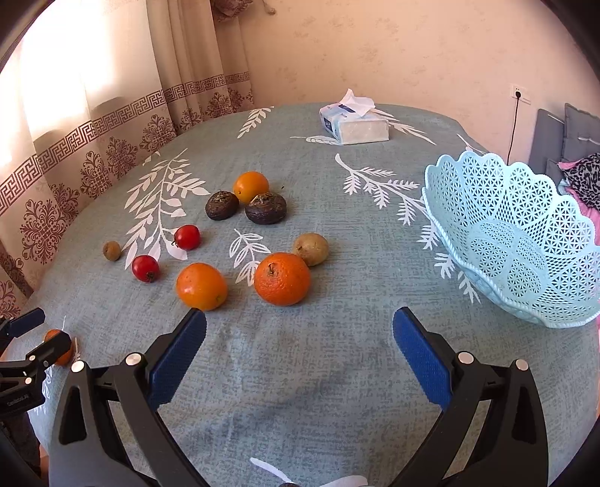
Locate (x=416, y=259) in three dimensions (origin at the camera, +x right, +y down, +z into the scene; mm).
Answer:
(99, 11, 174)

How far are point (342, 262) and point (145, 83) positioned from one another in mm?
716

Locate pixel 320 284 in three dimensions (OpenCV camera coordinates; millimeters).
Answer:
(17, 29, 171)

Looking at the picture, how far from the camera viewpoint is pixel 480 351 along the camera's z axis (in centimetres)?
10.7

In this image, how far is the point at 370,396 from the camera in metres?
0.104

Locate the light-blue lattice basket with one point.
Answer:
(525, 244)

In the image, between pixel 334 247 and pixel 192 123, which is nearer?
pixel 334 247

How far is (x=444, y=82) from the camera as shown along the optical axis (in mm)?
753

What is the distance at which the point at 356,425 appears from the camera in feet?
0.306

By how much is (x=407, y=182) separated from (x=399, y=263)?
0.448 feet

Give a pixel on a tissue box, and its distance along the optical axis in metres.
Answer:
(354,125), 0.328 metres

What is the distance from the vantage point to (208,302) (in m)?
0.152

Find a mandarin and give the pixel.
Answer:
(281, 278)

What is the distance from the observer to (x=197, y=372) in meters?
0.126

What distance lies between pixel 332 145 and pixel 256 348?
32.2 cm

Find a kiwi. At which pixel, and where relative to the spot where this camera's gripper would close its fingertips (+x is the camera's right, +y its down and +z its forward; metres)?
(311, 248), offset (0.009, -0.035, 0.044)

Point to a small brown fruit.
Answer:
(112,250)

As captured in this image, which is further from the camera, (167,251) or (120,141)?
(120,141)

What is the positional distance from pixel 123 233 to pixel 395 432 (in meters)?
0.368

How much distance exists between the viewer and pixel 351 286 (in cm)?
16.5

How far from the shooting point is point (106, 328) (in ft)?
0.496

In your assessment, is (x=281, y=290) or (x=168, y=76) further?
(x=168, y=76)
